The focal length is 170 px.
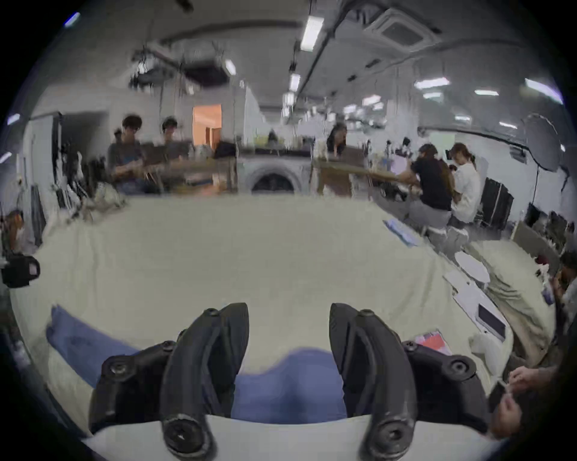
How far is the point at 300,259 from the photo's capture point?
1.416 ft

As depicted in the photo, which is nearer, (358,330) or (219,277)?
(358,330)

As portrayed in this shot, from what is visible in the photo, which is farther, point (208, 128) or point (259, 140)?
point (259, 140)

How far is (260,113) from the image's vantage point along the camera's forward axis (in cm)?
620.2

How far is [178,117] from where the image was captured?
13.809 feet

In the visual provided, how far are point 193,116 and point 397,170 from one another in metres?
6.39

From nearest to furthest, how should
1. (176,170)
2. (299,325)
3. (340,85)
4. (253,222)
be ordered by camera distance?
(299,325) → (253,222) → (176,170) → (340,85)

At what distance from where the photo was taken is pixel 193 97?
163.48 inches

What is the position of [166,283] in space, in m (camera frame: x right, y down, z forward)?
(-0.270, 0.118, 0.305)

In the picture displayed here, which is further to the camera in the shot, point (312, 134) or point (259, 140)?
point (312, 134)

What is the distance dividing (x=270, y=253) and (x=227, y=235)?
0.535ft

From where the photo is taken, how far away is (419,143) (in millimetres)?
4670

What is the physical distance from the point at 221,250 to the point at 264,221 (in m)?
0.23

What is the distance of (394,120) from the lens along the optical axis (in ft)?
14.65

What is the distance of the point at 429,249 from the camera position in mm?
517

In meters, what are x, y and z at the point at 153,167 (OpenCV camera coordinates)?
(-1.160, -0.544, 1.108)

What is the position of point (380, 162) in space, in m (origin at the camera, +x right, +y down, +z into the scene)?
(0.937, -0.692, 1.482)

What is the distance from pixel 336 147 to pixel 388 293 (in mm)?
2017

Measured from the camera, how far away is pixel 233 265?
39.2 centimetres

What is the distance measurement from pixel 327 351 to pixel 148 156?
1.66 meters

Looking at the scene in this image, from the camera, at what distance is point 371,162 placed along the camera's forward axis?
1.53 meters

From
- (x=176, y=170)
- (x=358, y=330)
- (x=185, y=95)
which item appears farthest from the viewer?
(x=185, y=95)

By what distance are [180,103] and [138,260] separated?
21.795 feet
